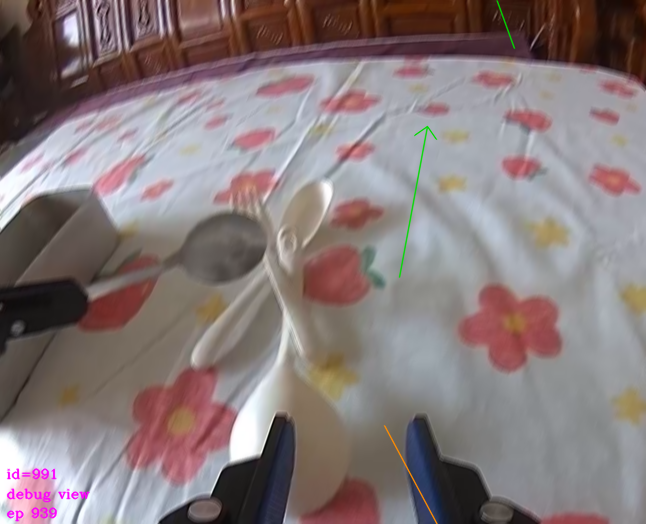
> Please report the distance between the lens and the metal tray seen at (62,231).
about 11.2 in
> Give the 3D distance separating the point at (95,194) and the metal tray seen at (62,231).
about 1.8 in
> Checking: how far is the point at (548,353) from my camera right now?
about 7.4 in
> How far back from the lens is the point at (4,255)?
about 13.1 in
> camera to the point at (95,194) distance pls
about 12.4 in
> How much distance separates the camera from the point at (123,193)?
about 16.6 in
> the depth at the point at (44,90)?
about 63.1 in
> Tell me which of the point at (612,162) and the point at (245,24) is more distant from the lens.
the point at (245,24)
